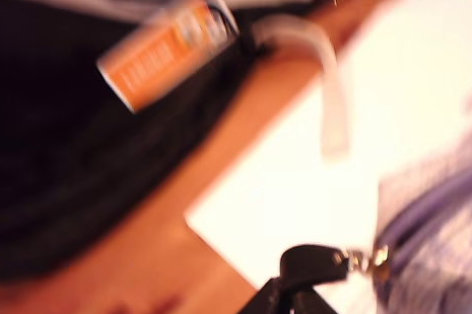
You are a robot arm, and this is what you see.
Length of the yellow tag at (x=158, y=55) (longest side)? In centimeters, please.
The estimate for the length of the yellow tag at (x=158, y=55) is 10.5 cm.
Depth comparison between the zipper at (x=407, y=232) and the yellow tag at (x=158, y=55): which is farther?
Ranking the zipper at (x=407, y=232) and the yellow tag at (x=158, y=55) by depth, the farther comes out as the yellow tag.
